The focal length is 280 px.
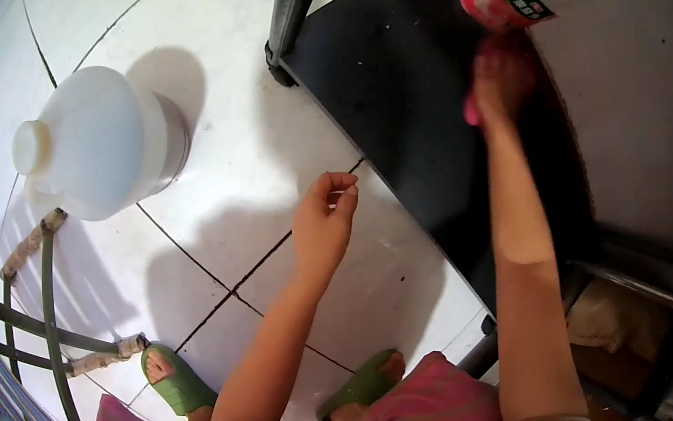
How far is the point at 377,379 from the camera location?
1.704ft

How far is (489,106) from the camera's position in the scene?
336 millimetres

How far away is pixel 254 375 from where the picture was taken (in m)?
0.245

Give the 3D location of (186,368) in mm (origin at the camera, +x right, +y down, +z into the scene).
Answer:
(-307, 314, 438)

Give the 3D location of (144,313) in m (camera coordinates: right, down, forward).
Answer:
(-0.359, 0.191, 0.406)

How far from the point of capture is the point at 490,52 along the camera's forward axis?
34.1 centimetres

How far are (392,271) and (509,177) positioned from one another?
29.7 cm

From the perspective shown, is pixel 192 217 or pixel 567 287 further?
pixel 567 287

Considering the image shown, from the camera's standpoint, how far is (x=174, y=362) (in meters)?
0.418

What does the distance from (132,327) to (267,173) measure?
0.408 metres

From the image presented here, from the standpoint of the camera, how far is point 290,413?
1.017 metres

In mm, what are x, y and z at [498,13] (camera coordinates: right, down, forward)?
(225, -282, 277)

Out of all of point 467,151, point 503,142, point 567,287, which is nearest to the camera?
point 503,142

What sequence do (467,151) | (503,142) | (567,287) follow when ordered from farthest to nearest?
1. (567,287)
2. (467,151)
3. (503,142)

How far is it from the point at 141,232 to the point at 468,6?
618 mm

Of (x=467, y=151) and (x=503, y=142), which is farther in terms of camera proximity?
(x=467, y=151)

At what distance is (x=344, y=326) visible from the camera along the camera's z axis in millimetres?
558

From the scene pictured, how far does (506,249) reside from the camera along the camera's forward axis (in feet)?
0.991

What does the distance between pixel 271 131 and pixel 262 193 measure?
3.80 inches

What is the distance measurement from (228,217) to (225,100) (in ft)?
0.596

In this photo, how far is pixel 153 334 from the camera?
1.372ft

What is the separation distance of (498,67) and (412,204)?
259mm

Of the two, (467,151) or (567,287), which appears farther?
(567,287)
